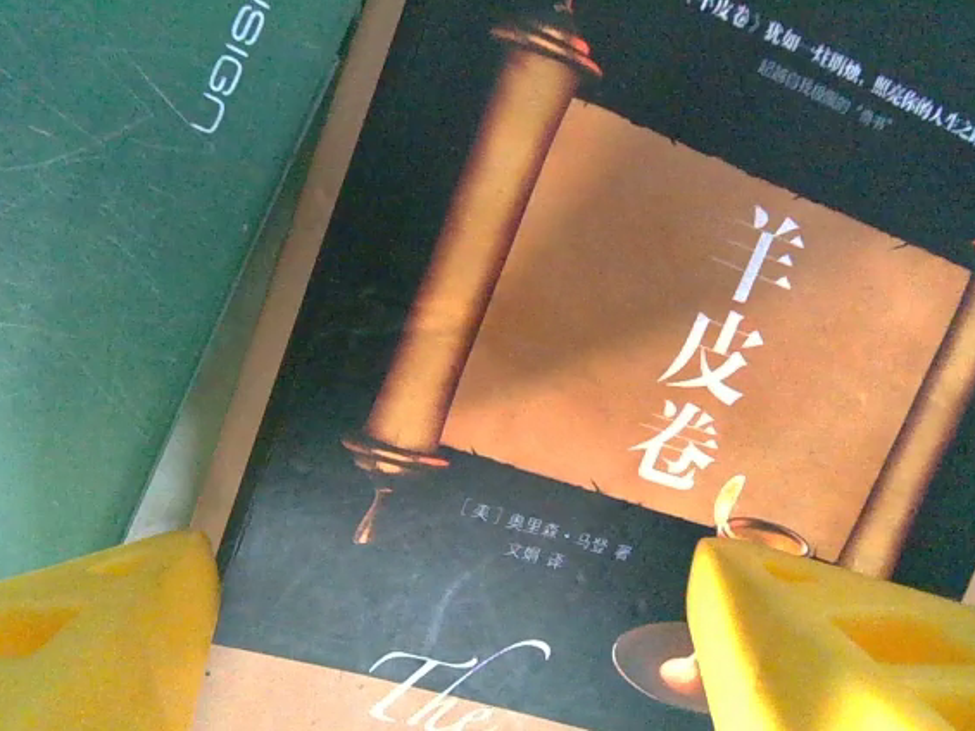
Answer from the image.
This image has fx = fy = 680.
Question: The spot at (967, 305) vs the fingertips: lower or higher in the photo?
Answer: In the photo, the spot at (967, 305) appears higher than the fingertips.

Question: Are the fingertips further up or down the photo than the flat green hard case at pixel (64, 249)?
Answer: In the photo, the fingertips appear further down.

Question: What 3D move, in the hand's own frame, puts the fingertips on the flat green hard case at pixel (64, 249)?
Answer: The TCP reaches the flat green hard case at pixel (64, 249) after a tool-frame translation of 49 mm left, 43 mm up and 10 mm forward.

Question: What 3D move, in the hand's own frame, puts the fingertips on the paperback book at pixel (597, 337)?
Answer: The TCP reaches the paperback book at pixel (597, 337) after a tool-frame translation of 23 mm right, 21 mm up and 30 mm forward.

